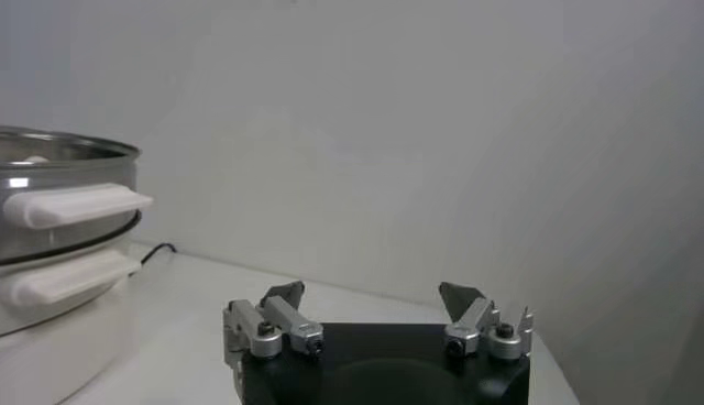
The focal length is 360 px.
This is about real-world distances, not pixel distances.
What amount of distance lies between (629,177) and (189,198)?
732mm

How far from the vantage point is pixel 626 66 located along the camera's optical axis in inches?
19.75

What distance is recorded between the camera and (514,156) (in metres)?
0.551

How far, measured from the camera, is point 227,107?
63.1 centimetres

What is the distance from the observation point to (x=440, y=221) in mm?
591

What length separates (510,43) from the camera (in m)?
0.522

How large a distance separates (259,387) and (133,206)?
0.777 feet

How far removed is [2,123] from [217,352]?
72.0cm

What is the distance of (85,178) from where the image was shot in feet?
0.953

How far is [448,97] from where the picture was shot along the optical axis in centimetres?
55.2

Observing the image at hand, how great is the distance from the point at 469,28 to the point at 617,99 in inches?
9.29

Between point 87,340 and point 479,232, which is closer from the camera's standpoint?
point 87,340

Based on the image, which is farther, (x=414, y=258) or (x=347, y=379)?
(x=414, y=258)

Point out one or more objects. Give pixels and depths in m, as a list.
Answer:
- steamer [61, 238]: 0.276 m

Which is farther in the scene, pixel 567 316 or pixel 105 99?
pixel 105 99

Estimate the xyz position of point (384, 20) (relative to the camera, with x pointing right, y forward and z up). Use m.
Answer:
(0.043, 0.550, 0.281)

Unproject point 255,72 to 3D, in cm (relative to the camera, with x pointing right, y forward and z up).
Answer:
(-17.0, 60.8, 22.3)

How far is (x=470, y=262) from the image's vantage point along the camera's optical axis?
1.952 feet
